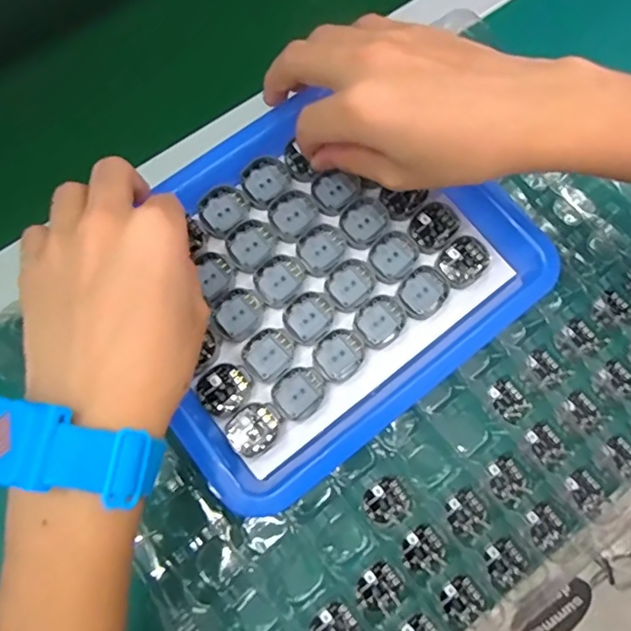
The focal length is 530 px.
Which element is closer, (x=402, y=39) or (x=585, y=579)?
(x=402, y=39)

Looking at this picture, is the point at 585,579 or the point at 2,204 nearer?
the point at 585,579

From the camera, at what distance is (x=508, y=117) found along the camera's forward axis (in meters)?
0.218

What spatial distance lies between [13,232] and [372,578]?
4.061 feet

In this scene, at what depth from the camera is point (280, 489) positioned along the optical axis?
25.5 centimetres

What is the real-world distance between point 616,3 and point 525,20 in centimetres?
7.4

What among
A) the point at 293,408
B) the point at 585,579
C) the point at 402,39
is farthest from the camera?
the point at 585,579

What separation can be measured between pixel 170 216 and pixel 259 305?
0.086m

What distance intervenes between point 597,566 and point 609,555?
1.2 centimetres

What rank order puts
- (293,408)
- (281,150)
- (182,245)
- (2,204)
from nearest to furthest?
(182,245) → (293,408) → (281,150) → (2,204)

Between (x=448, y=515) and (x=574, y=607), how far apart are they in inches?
4.61

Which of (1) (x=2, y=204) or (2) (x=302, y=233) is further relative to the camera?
(1) (x=2, y=204)

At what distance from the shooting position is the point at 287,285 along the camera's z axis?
0.953 feet

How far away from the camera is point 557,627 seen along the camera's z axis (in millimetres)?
325

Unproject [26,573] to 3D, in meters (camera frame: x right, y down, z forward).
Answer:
(-0.095, 0.084, 0.173)

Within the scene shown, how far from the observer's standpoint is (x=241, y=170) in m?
0.301

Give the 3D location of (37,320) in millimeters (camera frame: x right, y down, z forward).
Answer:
(-106, 2, 203)

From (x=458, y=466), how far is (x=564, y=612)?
0.127m

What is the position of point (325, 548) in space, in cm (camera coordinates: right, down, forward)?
(0.6, 12.6, 28.7)

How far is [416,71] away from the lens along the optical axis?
0.224 m

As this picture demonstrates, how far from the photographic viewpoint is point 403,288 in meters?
0.293

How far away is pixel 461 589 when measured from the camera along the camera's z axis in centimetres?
28.8

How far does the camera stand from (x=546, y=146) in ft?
0.728
